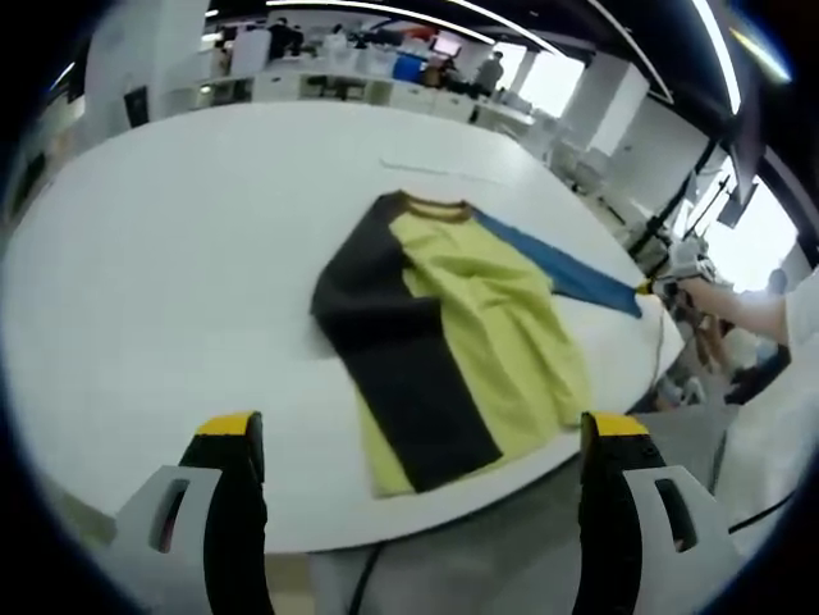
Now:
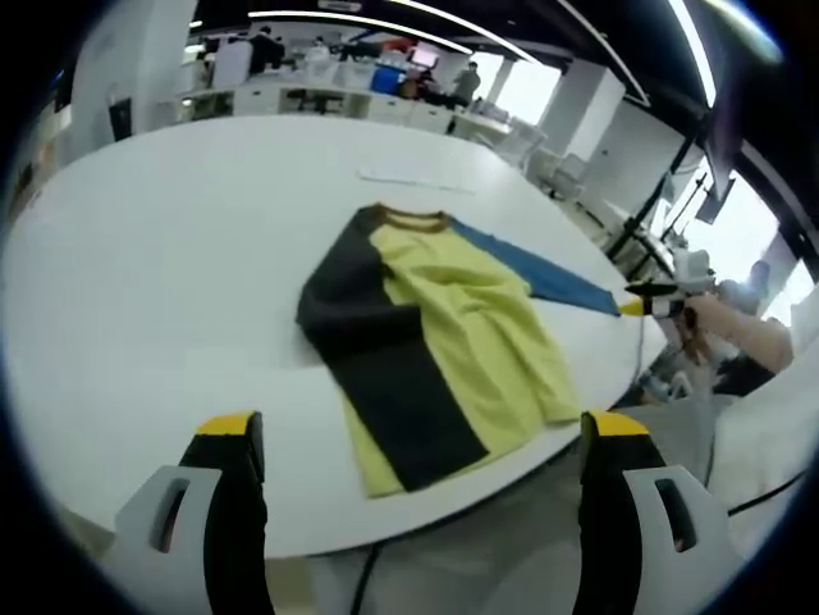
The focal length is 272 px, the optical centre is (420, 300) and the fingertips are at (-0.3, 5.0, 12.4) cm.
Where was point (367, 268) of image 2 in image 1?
[387, 258]
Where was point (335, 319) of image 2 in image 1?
[352, 311]
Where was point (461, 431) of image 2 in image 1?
[476, 431]
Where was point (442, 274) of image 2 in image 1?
[462, 266]
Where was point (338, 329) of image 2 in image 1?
[354, 321]
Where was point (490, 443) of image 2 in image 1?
[505, 444]
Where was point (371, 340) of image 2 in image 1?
[388, 333]
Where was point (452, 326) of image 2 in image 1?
[472, 320]
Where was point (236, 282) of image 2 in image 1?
[249, 271]
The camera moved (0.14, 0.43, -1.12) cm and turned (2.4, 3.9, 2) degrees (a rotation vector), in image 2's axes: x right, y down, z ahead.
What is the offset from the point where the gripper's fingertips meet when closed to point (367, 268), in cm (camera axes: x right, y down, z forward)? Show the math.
Match in image 1: (387, 258)
Lens distortion: small
With the camera's turn undone = (387, 258) rotated by (-2.4, -3.9, -2) degrees = (367, 271)
Parallax in y = 271 - 268 = 3 px, too small to triangulate
Depth ≈ 31.1 cm
Right of the camera = (x - centre x) · depth / focal length = (367 - 420) · 31.1 / 272 = -6.1 cm
Down from the camera = (y - centre y) · depth / focal length = (268 - 300) · 31.1 / 272 = -3.7 cm
From the fingertips = (right, down, depth) - fingertips = (-6.1, -3.7, 31.1) - (-0.3, 5.0, 12.4) = (-5.8, -8.7, 18.7) cm
If I closed now, would that point be between the fingertips? no
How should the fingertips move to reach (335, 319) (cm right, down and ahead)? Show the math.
Match in image 1: (352, 311)
Lens distortion: small
With the camera's turn undone = (352, 311) rotated by (-2.4, -3.9, -2) degrees = (332, 326)
Parallax in y = 326 - 319 = 7 px, too small to triangulate
Depth ≈ 23.4 cm
Right of the camera ≈ -7.6 cm
Down from the camera ≈ 1.7 cm
From the fingertips = (right, down, depth) - fingertips = (-7.6, 1.7, 23.4) - (-0.3, 5.0, 12.4) = (-7.3, -3.3, 11.0) cm
If I closed now, would that point be between the fingertips? no
